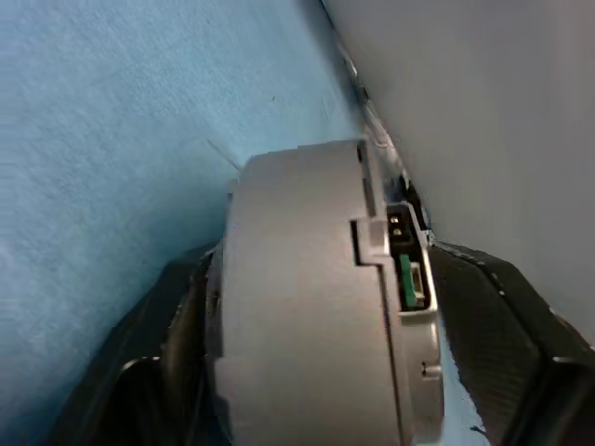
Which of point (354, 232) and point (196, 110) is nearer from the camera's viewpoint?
point (354, 232)

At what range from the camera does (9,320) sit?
0.061 meters

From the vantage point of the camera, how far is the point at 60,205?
0.243 ft

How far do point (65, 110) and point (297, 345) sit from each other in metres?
0.074

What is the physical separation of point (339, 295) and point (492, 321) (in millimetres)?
32

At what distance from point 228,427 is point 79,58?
93mm

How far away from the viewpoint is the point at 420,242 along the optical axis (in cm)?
8.9

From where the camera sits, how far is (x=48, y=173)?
0.074 m

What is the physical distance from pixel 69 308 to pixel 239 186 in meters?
0.041

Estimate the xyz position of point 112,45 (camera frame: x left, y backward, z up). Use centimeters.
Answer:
(5.3, -10.2, 5.1)

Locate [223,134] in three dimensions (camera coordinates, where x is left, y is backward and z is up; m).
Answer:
(0.029, -0.140, 0.035)

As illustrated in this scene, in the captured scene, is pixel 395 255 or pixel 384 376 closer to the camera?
pixel 384 376

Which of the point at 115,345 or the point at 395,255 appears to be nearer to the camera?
the point at 115,345

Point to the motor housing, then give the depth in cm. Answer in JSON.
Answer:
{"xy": [307, 307], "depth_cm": 6.4}

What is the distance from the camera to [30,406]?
0.061m

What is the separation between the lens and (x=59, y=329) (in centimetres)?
6.7

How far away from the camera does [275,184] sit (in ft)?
0.261

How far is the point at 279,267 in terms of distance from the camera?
67mm
